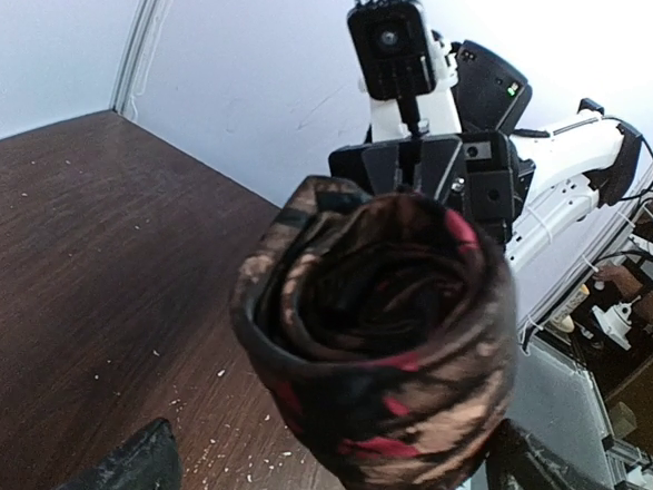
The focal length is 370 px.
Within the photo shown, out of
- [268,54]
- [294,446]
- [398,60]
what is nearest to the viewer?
[398,60]

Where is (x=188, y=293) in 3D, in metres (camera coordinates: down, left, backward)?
(0.056, 0.161, -0.415)

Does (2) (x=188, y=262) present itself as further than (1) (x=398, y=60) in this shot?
Yes

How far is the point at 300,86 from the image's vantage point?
64.3 cm

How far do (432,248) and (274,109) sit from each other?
64.9cm

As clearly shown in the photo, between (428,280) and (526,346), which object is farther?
(526,346)

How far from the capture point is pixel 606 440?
0.525 metres

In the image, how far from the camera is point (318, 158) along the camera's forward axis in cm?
69.4

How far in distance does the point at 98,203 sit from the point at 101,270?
0.131 meters

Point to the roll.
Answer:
[382, 341]

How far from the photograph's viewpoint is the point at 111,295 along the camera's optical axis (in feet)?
1.171

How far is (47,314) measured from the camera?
0.295 meters

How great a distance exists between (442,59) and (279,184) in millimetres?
593

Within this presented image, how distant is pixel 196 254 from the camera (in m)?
0.473

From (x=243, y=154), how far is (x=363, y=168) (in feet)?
1.922

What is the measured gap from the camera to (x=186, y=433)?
0.930 feet

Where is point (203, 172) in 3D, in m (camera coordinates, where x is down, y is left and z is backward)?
(-0.132, 0.224, -0.647)

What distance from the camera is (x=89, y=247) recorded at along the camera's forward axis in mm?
388
